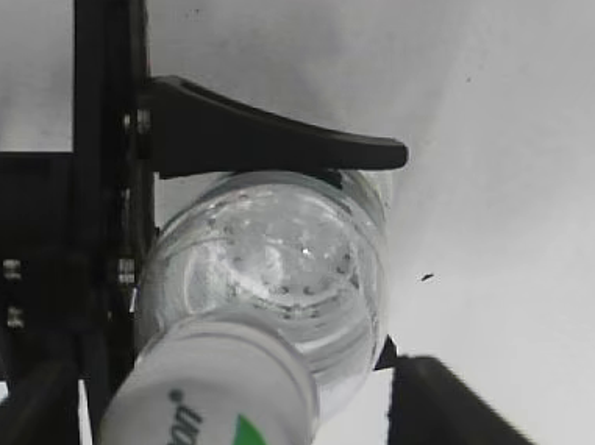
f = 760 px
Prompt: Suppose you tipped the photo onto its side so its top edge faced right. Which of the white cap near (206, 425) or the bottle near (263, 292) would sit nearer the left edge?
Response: the white cap

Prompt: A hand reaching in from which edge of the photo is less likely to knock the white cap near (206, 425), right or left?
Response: right

